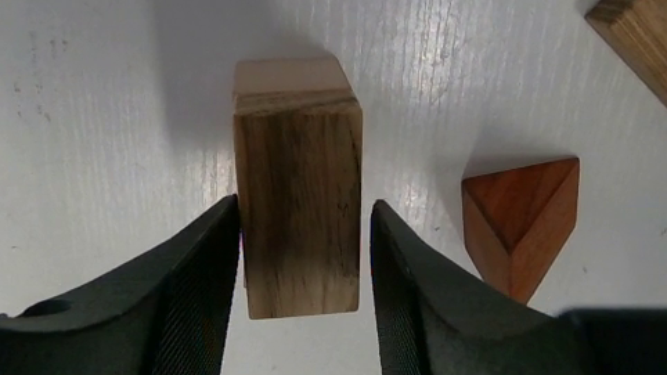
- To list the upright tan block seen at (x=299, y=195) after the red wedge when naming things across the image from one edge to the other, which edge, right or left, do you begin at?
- Right.
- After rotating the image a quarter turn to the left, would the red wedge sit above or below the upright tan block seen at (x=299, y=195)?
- Above.
